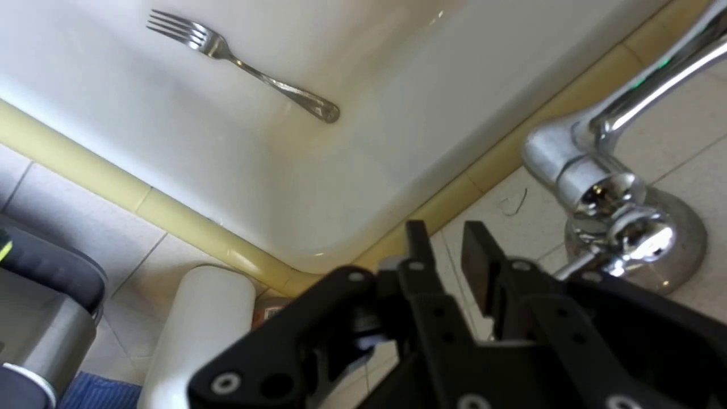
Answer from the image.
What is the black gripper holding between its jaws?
Nothing

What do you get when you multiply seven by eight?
Seven multiplied by eight is fifty-six.

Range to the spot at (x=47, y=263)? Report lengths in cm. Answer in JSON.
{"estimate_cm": 31.8}

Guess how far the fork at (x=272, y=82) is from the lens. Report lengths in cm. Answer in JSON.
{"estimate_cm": 46.3}

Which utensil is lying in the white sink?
A metal fork is lying in the white sink.

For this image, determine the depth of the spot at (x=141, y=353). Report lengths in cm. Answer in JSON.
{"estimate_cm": 46.3}

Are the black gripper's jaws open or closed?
Open

